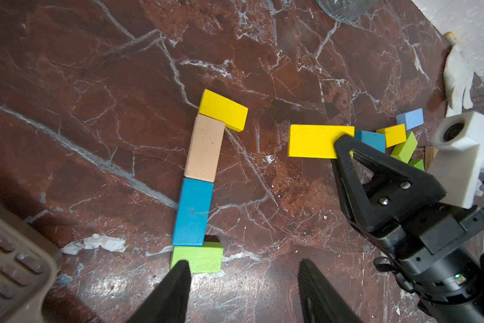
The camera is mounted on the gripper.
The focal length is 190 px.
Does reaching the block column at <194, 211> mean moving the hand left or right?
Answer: Left.
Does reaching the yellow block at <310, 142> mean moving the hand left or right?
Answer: Right.
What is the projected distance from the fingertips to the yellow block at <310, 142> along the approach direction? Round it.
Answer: 11 centimetres.
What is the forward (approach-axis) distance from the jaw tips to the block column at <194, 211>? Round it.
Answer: 8 centimetres.
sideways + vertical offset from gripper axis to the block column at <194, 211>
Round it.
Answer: 5 centimetres left, 3 centimetres down.
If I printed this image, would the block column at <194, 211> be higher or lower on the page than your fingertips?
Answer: Higher.
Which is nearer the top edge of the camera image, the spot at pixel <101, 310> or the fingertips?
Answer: The fingertips.
